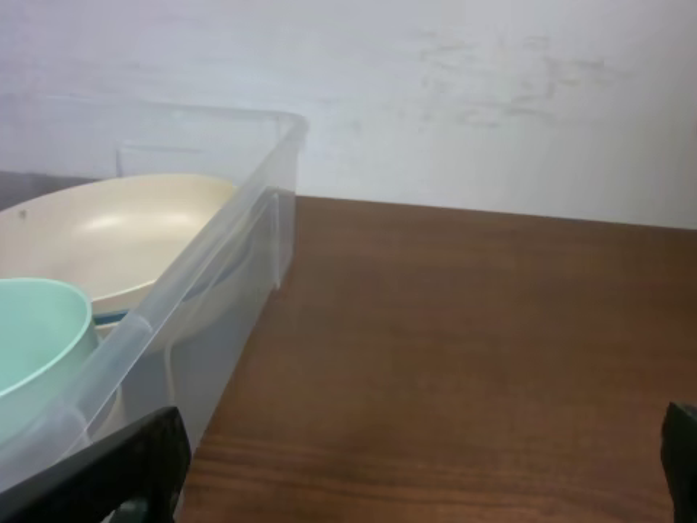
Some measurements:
Do we move right or left to line up with the bowl at 22,317?

left

In which lateral direction, left or right, does the container at 161,363 sit relative to the gripper?

left

Suppose you drive the end effector forward by 40 millimetres. Would you still come up short of the bowl at 22,317?

yes

How far should the end effector advance along its axis to be level with the container at 161,363? Use mm.

105 millimetres

